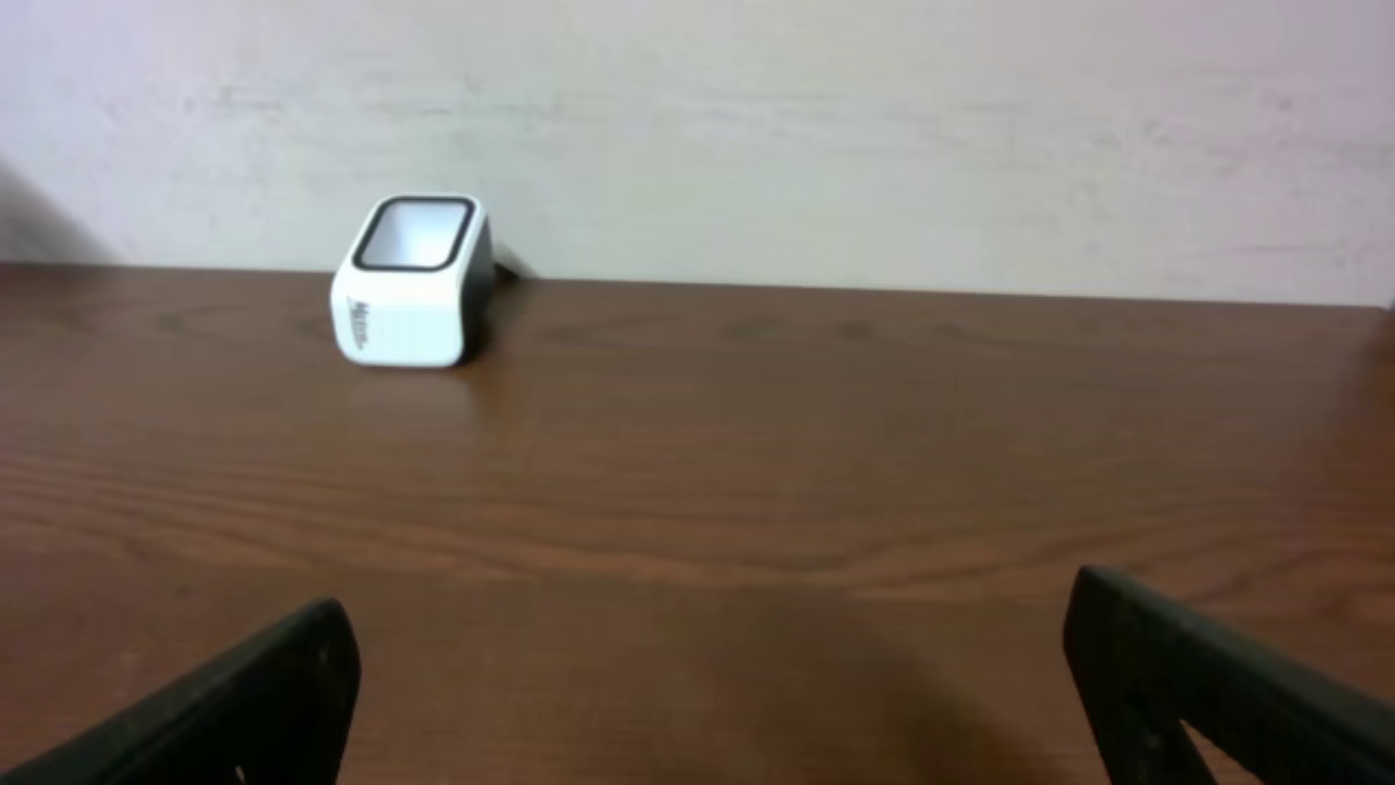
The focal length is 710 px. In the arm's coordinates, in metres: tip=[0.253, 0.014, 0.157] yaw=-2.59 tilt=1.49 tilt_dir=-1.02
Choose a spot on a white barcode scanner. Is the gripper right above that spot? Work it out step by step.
White barcode scanner: at (415, 280)
Going straight down, the gripper lands: below the picture
Offset right in the picture ≈ -0.180 m
Offset up in the picture ≈ 0.371 m
Picture right, in the arm's axes = (cos(yaw), sin(yaw)) = (cos(-2.59), sin(-2.59)) = (-0.852, -0.524)
Picture up, in the arm's axes = (-sin(yaw), cos(yaw)) = (0.524, -0.852)
Move = offset right × picture right + offset up × picture up = -0.180 × (-0.852, -0.524) + 0.371 × (0.524, -0.852) = (0.348, -0.222) m
Target = tip + move = (0.253, 0.014) + (0.348, -0.222) = (0.601, -0.208) m
Length of the move = √(0.348² + (-0.222)²) = 0.413 m
Lined up (within 0.02 m)? 0.413 ≥ 0.02, so no
